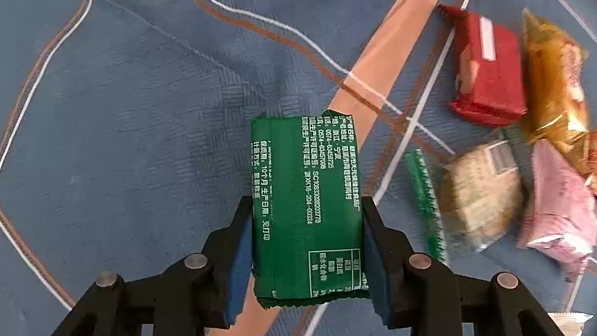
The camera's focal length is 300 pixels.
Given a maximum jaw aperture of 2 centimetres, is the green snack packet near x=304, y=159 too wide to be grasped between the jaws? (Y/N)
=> Y
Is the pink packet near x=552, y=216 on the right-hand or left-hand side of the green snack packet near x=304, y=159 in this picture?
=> right
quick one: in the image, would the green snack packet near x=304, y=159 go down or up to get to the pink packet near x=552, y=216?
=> down
